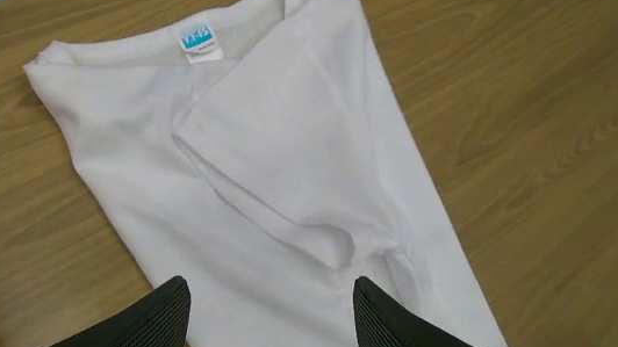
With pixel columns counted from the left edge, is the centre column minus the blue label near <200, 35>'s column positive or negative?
positive
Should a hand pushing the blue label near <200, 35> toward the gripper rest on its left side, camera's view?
yes
